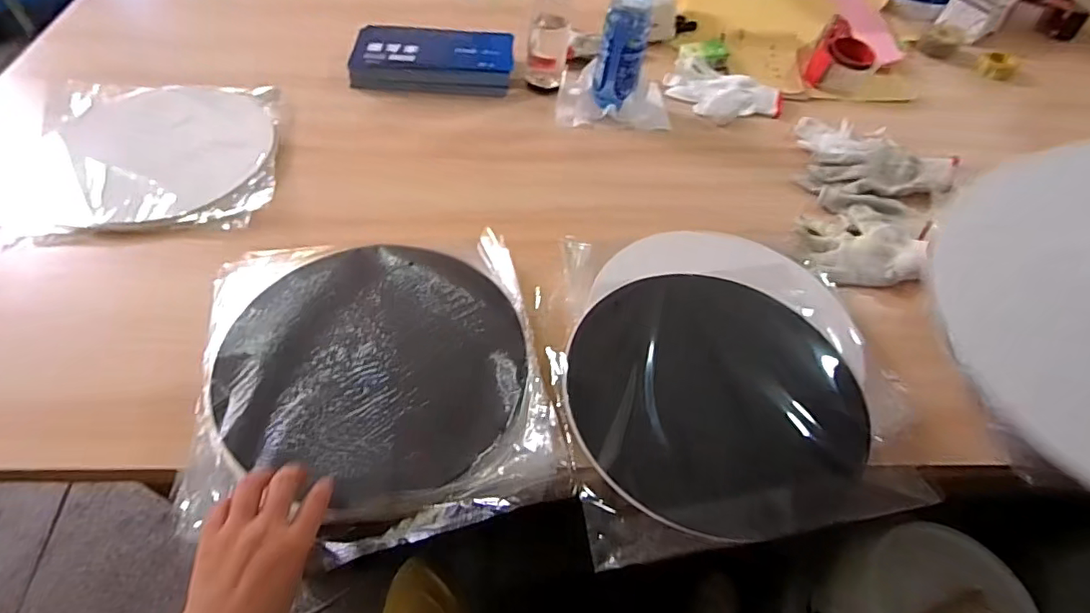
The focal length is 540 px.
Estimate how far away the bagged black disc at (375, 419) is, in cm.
52.6
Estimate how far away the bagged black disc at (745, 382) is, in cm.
58.9
